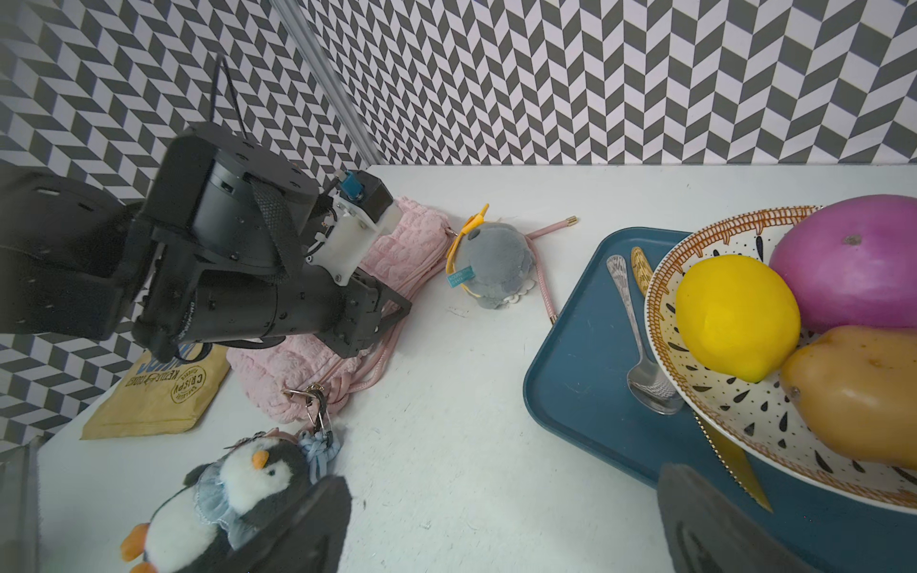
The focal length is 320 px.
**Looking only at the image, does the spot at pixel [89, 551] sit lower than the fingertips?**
yes

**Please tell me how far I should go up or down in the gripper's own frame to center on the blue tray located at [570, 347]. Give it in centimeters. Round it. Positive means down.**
8

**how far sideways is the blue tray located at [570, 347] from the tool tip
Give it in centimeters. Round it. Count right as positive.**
8

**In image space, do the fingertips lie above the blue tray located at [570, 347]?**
no

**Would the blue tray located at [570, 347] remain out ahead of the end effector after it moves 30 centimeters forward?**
no

